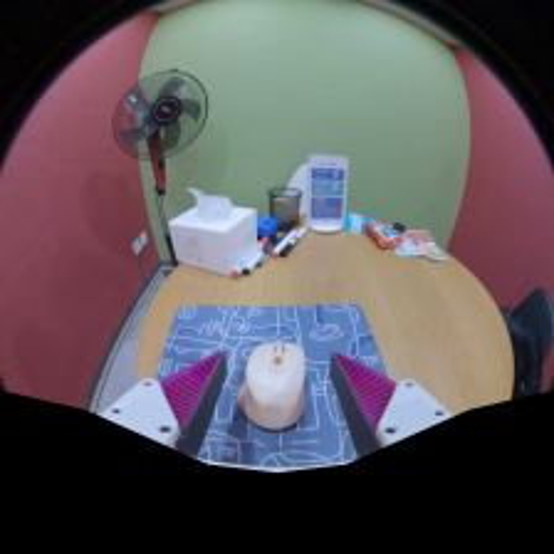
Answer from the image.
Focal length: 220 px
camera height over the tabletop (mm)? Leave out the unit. 250
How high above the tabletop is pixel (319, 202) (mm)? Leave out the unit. 79
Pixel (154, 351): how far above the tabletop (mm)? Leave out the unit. 0
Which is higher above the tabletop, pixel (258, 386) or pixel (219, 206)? pixel (219, 206)
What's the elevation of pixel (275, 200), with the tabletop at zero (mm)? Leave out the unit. 83
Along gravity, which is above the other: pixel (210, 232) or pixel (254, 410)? pixel (210, 232)
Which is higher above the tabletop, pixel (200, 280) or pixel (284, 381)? pixel (284, 381)
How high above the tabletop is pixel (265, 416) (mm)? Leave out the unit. 30
